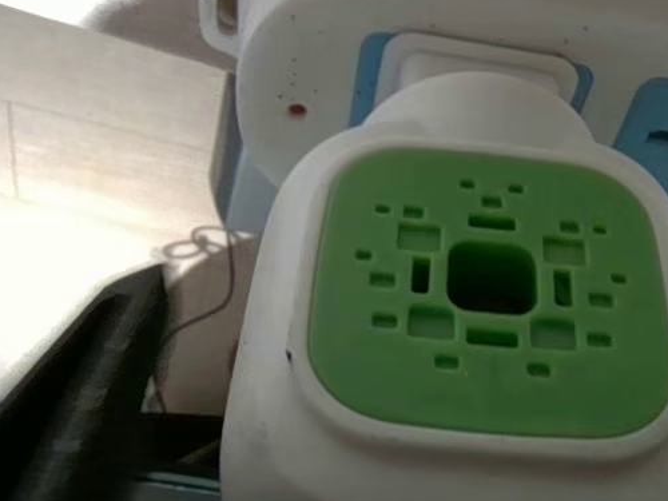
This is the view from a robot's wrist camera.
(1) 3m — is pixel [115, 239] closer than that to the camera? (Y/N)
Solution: Y.
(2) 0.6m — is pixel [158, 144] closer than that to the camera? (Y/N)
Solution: N.
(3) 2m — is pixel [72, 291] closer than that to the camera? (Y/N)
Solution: Y.
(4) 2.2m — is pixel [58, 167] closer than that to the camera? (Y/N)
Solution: Y.
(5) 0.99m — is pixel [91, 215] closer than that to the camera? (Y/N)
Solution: N.
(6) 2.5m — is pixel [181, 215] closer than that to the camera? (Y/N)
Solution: Y.
